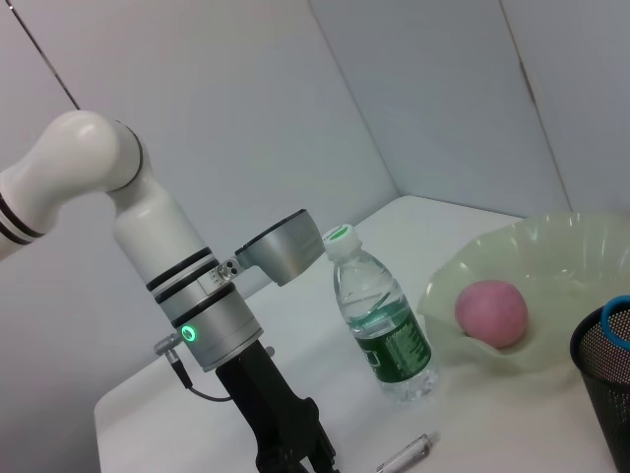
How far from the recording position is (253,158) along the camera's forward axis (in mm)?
926

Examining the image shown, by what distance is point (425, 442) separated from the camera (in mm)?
498

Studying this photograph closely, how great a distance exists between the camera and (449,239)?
0.81m

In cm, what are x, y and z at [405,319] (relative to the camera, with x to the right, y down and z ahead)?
(7.5, 7.3, 53.4)

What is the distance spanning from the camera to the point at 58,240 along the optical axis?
2.759ft

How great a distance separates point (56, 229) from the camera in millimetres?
837

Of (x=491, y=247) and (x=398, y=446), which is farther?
(x=491, y=247)

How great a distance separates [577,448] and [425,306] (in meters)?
0.20

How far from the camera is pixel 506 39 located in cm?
60.8

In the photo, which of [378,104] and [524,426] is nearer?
[524,426]

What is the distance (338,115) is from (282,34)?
15.2 centimetres

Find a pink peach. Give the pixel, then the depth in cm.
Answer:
(490,311), 54.0 cm

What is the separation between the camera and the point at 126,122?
84.6 centimetres

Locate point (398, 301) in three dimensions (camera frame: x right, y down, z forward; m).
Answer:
(0.068, 0.056, 0.534)

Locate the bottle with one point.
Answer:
(384, 330)

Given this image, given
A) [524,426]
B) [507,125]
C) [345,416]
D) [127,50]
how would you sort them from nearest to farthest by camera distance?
[524,426], [345,416], [507,125], [127,50]

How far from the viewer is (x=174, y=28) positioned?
33.29 inches

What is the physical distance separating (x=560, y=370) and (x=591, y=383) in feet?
0.54

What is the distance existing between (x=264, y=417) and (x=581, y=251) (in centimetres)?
35.5
